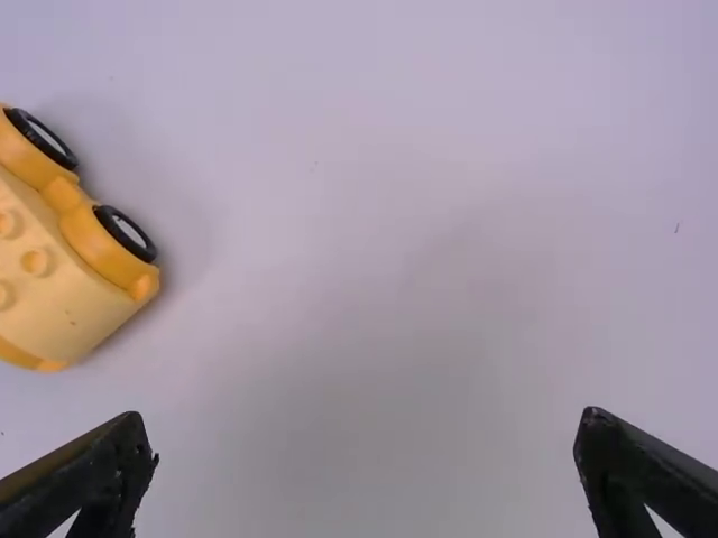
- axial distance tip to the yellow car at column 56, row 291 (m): 0.051
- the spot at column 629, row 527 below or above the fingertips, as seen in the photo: below
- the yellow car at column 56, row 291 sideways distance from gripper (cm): 9.7 left
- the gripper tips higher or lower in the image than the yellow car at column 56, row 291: lower
